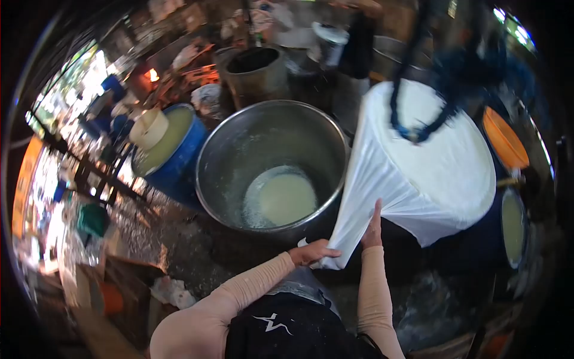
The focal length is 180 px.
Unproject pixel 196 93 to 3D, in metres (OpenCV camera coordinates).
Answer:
(-1.064, -1.046, 1.760)

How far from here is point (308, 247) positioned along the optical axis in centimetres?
50.0

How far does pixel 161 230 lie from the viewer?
63.35 inches

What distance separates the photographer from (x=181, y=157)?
892mm

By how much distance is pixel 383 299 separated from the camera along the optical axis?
1.118 feet

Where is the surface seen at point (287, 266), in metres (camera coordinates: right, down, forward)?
(0.000, 0.224, 0.464)

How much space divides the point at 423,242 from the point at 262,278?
762 millimetres

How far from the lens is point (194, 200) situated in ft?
4.160

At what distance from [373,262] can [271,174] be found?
4.374 feet

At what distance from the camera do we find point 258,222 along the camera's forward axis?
1.491 meters

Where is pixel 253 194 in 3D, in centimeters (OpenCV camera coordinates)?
(-30.6, 9.2, 161.0)

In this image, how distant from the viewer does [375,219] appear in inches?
19.87

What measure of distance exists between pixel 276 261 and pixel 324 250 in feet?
0.449

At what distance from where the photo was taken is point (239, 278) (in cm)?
40.0

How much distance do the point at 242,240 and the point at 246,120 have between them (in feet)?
2.994

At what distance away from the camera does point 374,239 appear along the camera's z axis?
1.593 feet
